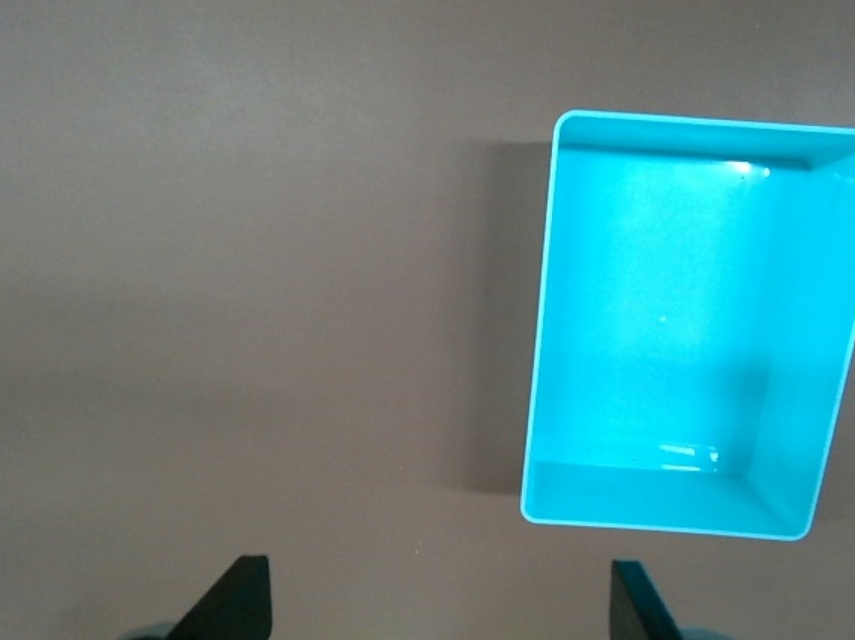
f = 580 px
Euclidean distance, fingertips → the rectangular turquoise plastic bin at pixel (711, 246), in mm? about 443 millimeters
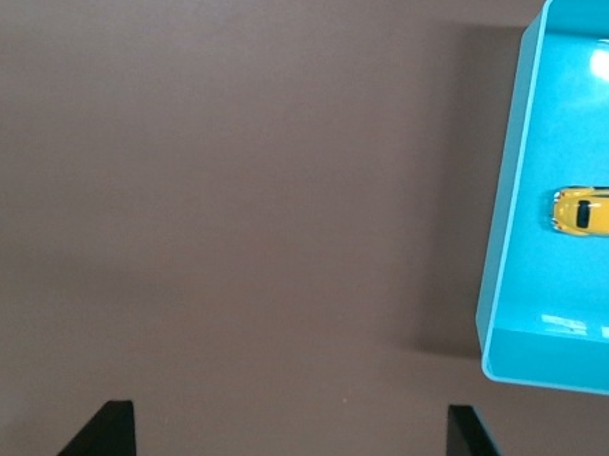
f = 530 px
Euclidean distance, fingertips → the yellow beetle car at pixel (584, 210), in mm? about 411 millimeters
